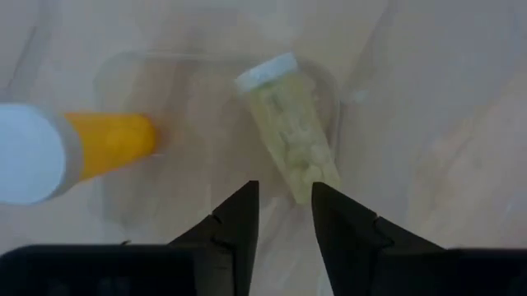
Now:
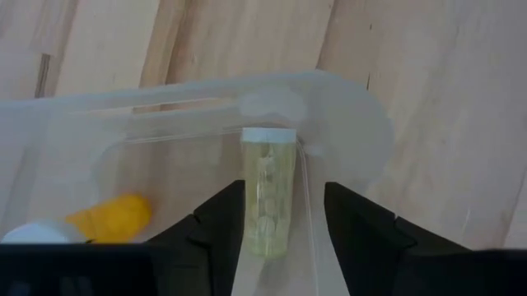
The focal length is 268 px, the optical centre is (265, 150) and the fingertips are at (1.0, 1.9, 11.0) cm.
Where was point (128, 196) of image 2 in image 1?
[136, 115]
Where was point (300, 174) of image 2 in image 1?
[332, 125]
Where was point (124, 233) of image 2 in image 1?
[124, 152]
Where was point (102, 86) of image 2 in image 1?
out of view
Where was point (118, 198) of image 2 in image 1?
[124, 114]
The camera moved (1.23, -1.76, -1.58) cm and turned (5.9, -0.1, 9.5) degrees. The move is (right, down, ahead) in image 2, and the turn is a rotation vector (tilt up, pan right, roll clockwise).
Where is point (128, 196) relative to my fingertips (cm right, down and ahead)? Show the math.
Match in image 1: (136, 115)
Lens distortion: small
Corrected for the turn = (136, 115) rotated by (-5.9, 0.1, -9.5) degrees = (135, 164)
Parallax in y = 164 − 196 = -32 px
Pixels from centre = 164 − 150 = 14 px
Depth = (focal length × move down − pixels from centre × move ahead) ÷ parallax = (268 × (-1.76) − 14 × (-1.58)) ÷ (-32) = (-471.68 − (-22.12)) ÷ (-32) = -449.56 ÷ (-32) = 14.0 cm
Right of the camera = (x − centre x) × depth ÷ focal length = (128 − 265) × 14.0 ÷ 268 = -7.2 cm
Down from the camera = (y − centre y) × depth ÷ focal length = (196 − 150) × 14.0 ÷ 268 = 2.4 cm
Offset = (right, down, depth) − fingertips = (-7.2, 2.4, 14.0) − (1.0, 1.9, 11.0) = (-8.2, 0.5, 3.0) cm
Is that point where the fingertips would close? no
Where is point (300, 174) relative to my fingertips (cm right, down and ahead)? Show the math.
Match in image 1: (332, 125)
Lens distortion: small
Corrected for the turn = (332, 125) rotated by (-5.9, 0.1, -9.5) degrees = (329, 142)
Parallax in y = 142 − 174 = -32 px
Pixels from centre = 142 − 150 = -8 px
Depth = (focal length × move down − pixels from centre × move ahead) ÷ parallax = (268 × (-1.76) − (-8) × (-1.58)) ÷ (-32) = (-471.68 − 12.64) ÷ (-32) = -484.32 ÷ (-32) = 15.1 cm
Right of the camera = (x − centre x) × depth ÷ focal length = (300 − 265) × 15.1 ÷ 268 = 2.0 cm
Down from the camera = (y − centre y) × depth ÷ focal length = (174 − 150) × 15.1 ÷ 268 = 1.4 cm
Offset = (right, down, depth) − fingertips = (2.0, 1.4, 15.1) − (1.0, 1.9, 11.0) = (1.0, -0.5, 4.1) cm
Is that point where the fingertips would close? no
